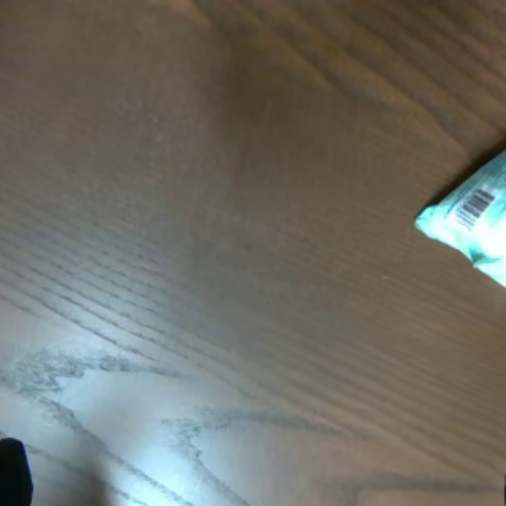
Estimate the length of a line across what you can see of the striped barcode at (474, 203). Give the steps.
True span: about 2.1 cm
Edge pixels: (461, 222), (485, 190)
Span in pixels = sqrt((485 - 461)^2 + (222 - 190)^2) = 40 px
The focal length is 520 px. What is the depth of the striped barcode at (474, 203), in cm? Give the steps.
Distance from the camera = focal length * true span / span in pixels = 520 * 2.1 / 40 = 27.3 cm
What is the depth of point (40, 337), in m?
0.288
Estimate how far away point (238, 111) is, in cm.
27.9
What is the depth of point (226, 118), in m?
0.279
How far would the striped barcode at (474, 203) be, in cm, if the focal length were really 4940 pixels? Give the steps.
Distance from the camera = focal length * true span / span in pixels = 4940 * 2.1 / 40 = 259.4 cm
